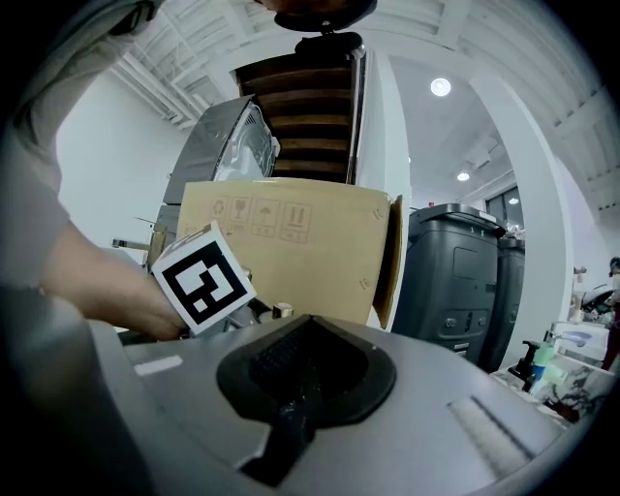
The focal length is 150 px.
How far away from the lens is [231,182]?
0.275 m

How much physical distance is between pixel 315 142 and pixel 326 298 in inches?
68.97

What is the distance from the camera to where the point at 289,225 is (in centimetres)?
25.7

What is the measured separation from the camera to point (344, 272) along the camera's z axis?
0.250 metres

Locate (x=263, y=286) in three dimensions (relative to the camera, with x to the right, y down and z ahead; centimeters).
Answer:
(-9.4, 7.8, 26.5)

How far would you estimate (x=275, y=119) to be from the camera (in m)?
1.352

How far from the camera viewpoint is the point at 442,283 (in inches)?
18.72

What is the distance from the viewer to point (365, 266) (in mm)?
247

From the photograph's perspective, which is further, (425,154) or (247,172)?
(425,154)

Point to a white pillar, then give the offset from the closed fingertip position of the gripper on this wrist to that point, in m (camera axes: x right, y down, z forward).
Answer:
[387, 145], offset (0.291, -0.428, 0.349)

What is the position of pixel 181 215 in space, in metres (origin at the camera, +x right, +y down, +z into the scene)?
(-0.342, -0.077, 0.305)

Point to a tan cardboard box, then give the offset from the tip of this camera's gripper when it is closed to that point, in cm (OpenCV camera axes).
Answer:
(290, 242), offset (-3.3, -5.7, 15.1)

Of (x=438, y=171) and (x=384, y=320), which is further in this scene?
(x=438, y=171)

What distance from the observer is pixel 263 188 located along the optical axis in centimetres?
26.2

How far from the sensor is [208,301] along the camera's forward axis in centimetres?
9.6

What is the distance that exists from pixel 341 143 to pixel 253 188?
5.242ft

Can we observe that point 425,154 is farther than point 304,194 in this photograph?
Yes

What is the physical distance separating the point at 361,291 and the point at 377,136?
2.587 feet

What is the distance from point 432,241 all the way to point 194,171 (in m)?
1.261
